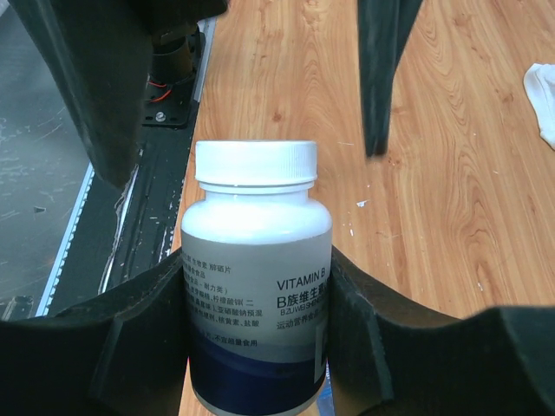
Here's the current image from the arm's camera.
farther from viewpoint the spot at (401, 213) vs the spot at (258, 162)	the spot at (401, 213)
range to the spot at (75, 404)	2.4 inches
true distance the spot at (538, 339) to the spot at (290, 155)	2.8 inches
measured distance the spot at (401, 213) to the spot at (75, 404)	15.9 inches
